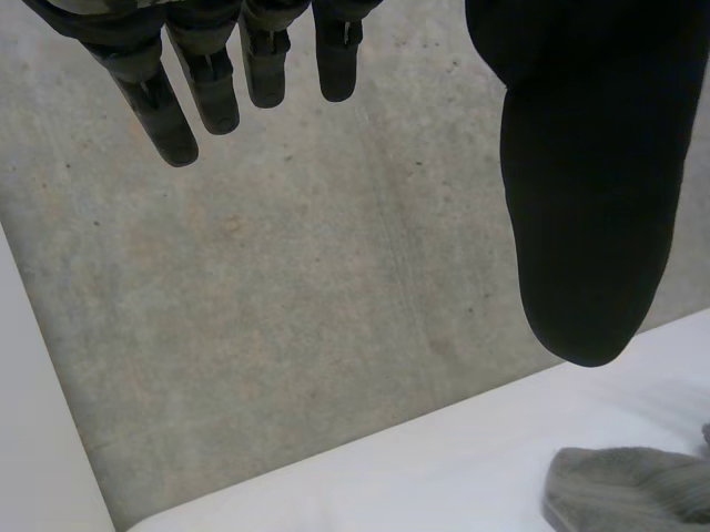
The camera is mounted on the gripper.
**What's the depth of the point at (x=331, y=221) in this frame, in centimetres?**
approx. 72.5 cm

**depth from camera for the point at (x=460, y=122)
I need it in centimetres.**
approx. 75.5 cm

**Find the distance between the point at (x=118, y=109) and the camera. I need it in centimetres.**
approx. 65.6 cm

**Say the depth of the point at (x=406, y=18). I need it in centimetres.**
approx. 72.7 cm

